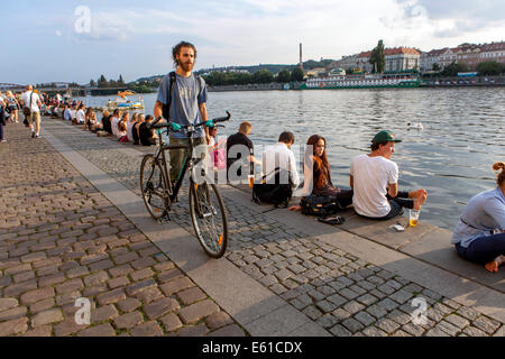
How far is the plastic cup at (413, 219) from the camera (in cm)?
498.4
